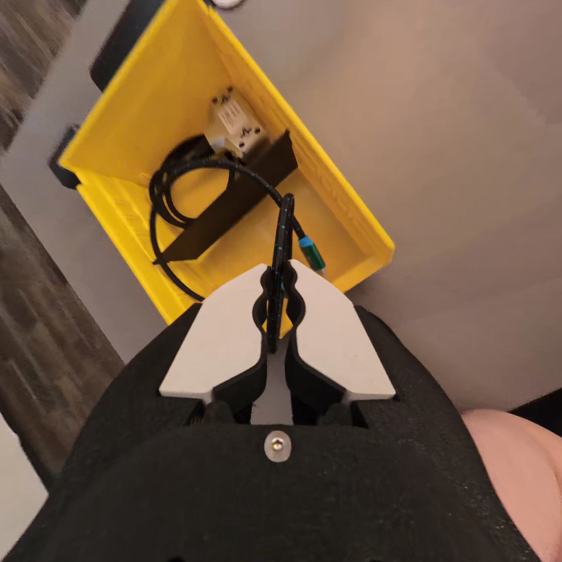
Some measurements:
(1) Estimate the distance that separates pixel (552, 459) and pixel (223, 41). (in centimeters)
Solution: about 45.8 centimeters
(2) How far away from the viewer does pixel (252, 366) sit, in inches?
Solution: about 2.7 inches
